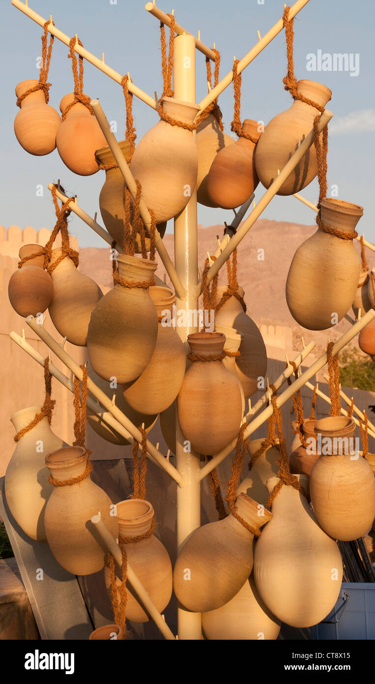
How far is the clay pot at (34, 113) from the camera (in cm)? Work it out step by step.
Edges: (38, 80), (35, 155)
Real size ~ 26.6 cm
Size in the image = sqrt((38 - 35)**2 + (155 - 80)**2) = 75 px
Focal length ~ 670 px
Depth = focal length * real size / size in the image = 670 * 26.6 / 75 = 237.6 cm
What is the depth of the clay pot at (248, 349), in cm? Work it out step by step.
Edges: (221, 286), (248, 398)
Real size ~ 40.9 cm
Size in the image = sqrt((248 - 221)**2 + (398 - 286)**2) = 115 px
Depth = focal length * real size / size in the image = 670 * 40.9 / 115 = 238.3 cm
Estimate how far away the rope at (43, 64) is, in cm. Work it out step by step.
Edges: (50, 20), (17, 106)
Real size ~ 33.5 cm
Size in the image = sqrt((50 - 17)**2 + (106 - 20)**2) = 92 px
Depth = focal length * real size / size in the image = 670 * 33.5 / 92 = 244.0 cm
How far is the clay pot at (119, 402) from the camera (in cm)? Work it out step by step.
Edges: (85, 364), (156, 420)
Real size ~ 30.7 cm
Size in the image = sqrt((156 - 85)**2 + (420 - 364)**2) = 90 px
Depth = focal length * real size / size in the image = 670 * 30.7 / 90 = 228.5 cm
